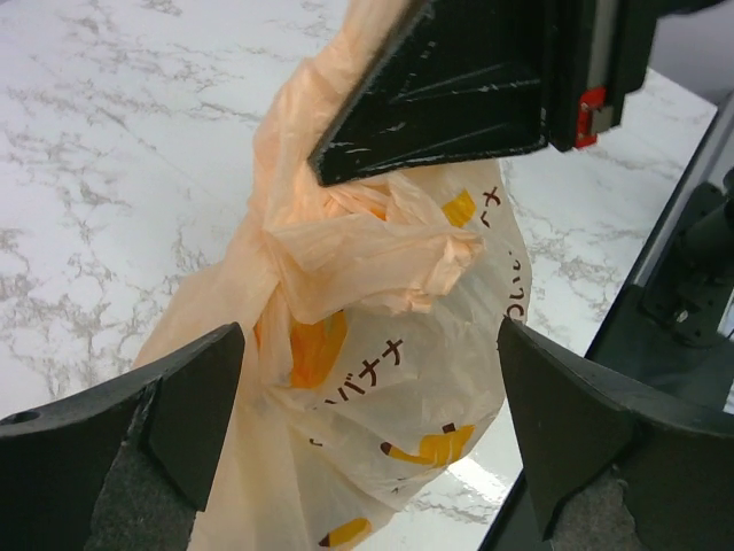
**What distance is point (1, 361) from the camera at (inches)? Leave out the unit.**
13.0

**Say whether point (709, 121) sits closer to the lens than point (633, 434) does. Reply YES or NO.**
NO

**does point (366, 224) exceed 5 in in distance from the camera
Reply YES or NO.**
YES

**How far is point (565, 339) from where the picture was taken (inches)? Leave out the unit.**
15.7

